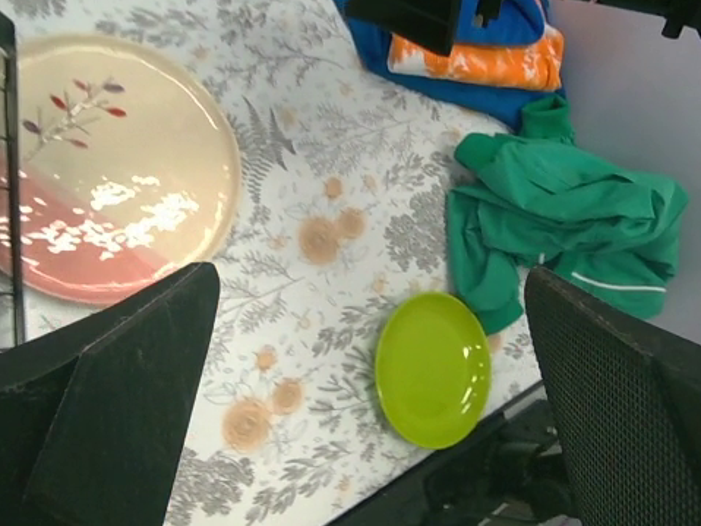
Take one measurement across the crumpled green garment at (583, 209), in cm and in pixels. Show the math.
True size ≈ 25.3 cm
Opposite edges: (445, 224), (687, 199)
Apparent size = √((687 − 445)² + (224 − 199)²) = 243 px
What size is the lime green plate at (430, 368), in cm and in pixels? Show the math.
True size ≈ 15.1 cm
Opposite edges: (433, 292), (433, 449)
Apparent size = 449 − 292 = 157 px
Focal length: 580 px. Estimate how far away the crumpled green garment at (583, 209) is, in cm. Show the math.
Distance = focal length × true size ÷ apparent size = 580 × 25.3 ÷ 243 = 60.4 cm
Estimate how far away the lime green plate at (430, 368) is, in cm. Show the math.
Distance = focal length × true size ÷ apparent size = 580 × 15.1 ÷ 157 = 55.8 cm
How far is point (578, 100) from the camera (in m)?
0.767
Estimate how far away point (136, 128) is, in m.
0.457
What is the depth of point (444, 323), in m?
0.599
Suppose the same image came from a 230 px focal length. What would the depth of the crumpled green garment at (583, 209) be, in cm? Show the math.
Distance = focal length × true size ÷ apparent size = 230 × 25.3 ÷ 243 = 23.9 cm
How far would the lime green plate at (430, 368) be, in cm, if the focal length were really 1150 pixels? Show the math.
Distance = focal length × true size ÷ apparent size = 1150 × 15.1 ÷ 157 = 110.6 cm
